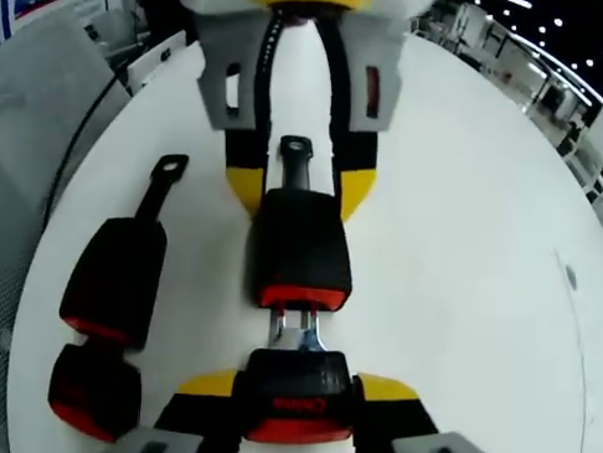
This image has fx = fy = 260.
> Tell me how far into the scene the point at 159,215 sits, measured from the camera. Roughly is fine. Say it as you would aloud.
Seventeen centimetres.
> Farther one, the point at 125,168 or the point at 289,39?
The point at 289,39.
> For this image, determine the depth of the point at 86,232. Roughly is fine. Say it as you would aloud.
Fifteen centimetres.
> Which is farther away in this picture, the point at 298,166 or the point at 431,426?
The point at 298,166.
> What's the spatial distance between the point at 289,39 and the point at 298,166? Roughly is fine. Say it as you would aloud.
Forty-nine centimetres.
